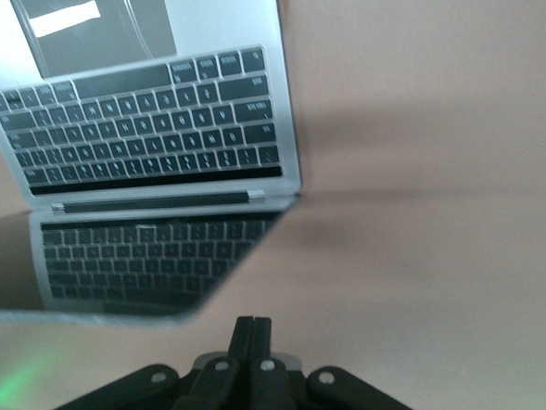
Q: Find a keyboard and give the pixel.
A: (147, 115)
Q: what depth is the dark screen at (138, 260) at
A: ~18.8 cm
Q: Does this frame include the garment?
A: no
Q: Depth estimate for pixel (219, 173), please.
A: ~31.9 cm
